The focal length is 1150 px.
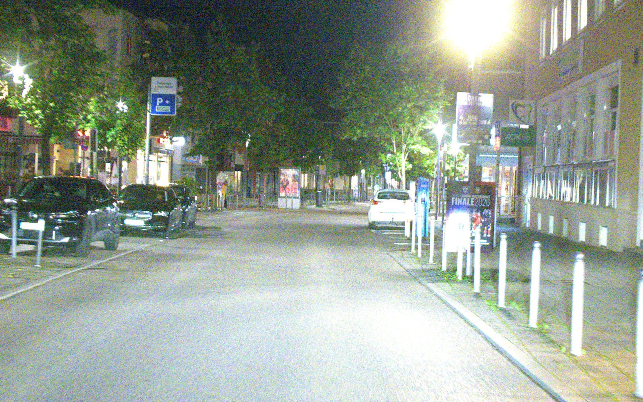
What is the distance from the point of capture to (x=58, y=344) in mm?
10507

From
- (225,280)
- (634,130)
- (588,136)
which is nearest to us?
(225,280)

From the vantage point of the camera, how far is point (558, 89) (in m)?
38.9

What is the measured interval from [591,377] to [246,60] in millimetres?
49006

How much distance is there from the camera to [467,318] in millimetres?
13588

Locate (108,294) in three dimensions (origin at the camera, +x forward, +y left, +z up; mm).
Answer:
(15487, 2843, -1309)

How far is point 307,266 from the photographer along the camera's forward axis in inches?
867

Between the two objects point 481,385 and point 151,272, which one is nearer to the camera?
point 481,385

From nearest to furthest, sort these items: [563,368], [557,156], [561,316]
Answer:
[563,368], [561,316], [557,156]

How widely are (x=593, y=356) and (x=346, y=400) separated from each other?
120 inches

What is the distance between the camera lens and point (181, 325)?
40.0ft

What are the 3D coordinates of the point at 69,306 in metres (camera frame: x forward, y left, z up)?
(13.90, 3.03, -1.32)

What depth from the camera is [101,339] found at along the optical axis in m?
10.9

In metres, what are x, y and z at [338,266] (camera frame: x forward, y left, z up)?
(22.07, -0.36, -1.34)

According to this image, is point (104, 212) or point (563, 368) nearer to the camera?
point (563, 368)

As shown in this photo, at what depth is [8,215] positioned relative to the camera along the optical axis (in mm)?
19826

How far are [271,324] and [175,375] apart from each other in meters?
3.52

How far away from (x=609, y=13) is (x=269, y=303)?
18629 mm

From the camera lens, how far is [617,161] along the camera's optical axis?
28619mm

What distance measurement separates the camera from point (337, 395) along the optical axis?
838cm

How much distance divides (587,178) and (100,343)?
22.9m

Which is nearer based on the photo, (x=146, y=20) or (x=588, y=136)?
(x=588, y=136)

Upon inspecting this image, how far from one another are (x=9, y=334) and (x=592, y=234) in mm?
22623
